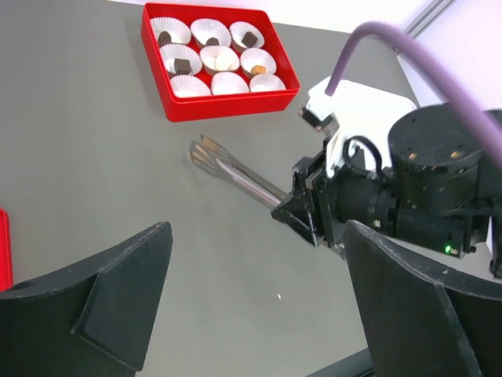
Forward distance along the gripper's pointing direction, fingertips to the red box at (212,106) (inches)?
14.0 inches

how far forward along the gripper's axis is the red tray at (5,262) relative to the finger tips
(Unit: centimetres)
8.1 centimetres

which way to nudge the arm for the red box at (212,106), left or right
Left

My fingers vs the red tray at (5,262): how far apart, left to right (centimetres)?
29.9 centimetres left

